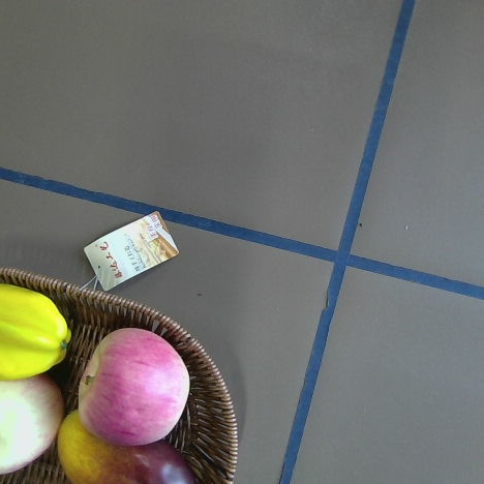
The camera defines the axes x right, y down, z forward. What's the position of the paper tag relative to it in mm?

(-88, 1, 409)

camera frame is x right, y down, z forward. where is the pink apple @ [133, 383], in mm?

(-73, 94, 327)

